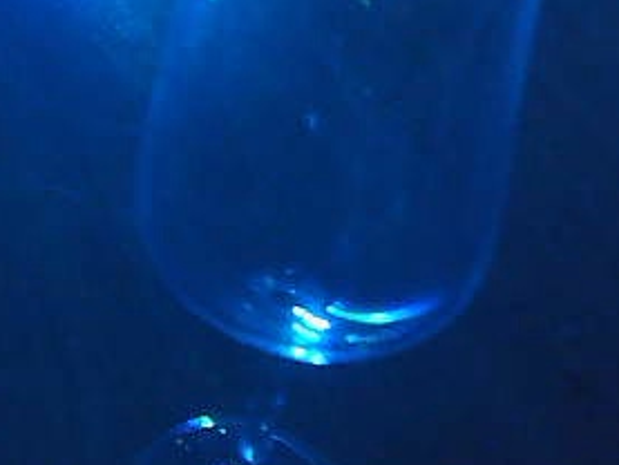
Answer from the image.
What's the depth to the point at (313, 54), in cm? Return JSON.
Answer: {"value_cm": 17.1}
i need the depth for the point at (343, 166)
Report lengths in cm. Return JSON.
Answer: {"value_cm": 18.4}
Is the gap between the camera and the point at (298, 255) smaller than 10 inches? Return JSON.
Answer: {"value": true}
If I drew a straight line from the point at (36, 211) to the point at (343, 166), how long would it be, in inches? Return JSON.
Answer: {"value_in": 9.8}
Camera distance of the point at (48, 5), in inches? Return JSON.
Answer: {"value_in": 19.7}
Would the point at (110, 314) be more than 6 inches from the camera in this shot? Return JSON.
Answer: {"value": true}
